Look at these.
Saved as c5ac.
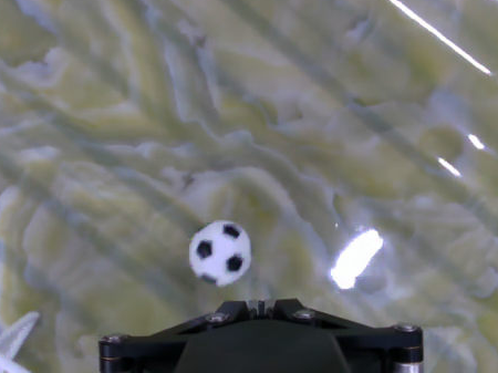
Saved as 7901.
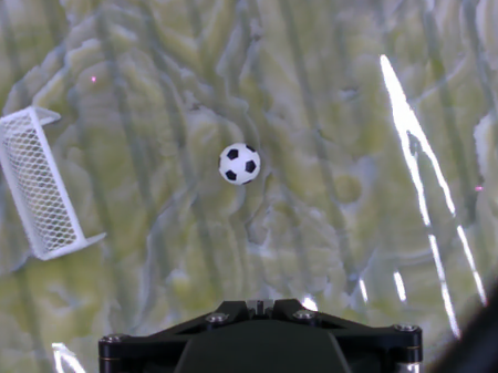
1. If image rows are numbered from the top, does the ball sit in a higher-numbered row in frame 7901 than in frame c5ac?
no
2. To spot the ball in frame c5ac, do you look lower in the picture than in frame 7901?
yes
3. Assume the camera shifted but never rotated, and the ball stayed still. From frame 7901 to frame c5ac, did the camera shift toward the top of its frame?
yes
